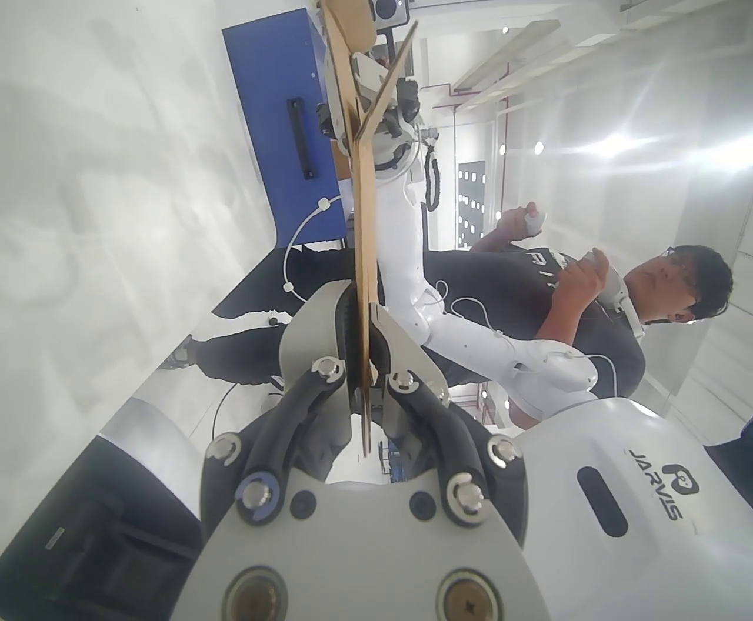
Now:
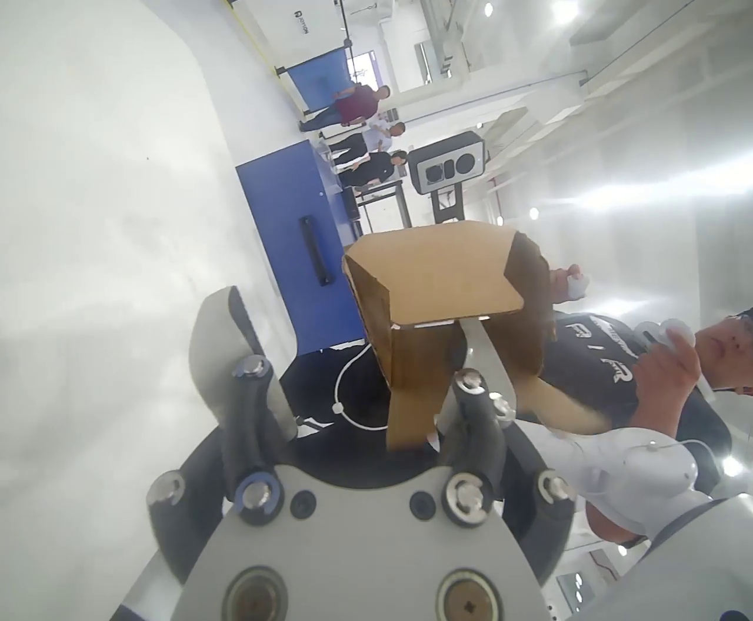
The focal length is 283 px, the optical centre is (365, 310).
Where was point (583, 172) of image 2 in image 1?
[599, 111]
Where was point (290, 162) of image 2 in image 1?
[282, 31]
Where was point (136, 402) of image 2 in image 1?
[133, 246]
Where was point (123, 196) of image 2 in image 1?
[113, 45]
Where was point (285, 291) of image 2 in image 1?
[267, 179]
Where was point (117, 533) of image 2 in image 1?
[123, 345]
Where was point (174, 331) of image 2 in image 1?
[162, 192]
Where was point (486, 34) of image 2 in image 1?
out of view
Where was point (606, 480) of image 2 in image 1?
[522, 375]
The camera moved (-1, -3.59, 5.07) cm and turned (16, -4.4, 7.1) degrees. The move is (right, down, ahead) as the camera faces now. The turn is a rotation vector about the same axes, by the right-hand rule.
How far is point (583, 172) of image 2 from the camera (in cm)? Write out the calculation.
In image 1: (599, 111)
Lens distortion: too large to triangulate
Depth by eye ~ 491.5 cm
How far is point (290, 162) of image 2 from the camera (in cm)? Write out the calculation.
In image 1: (282, 31)
Lens distortion: too large to triangulate
Depth by eye ~ 52.6 cm
